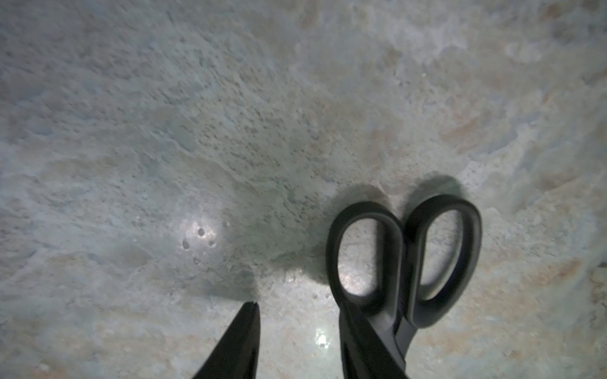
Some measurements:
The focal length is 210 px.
Compared with the jaws, is the large scissors near [382, 317] on the left or the right?
Right
how far in front of the tool tip is the large scissors near [382, 317], along the approach
1.0 centimetres
In the gripper's camera frame: up or down to point at the large scissors near [382, 317]?
Down
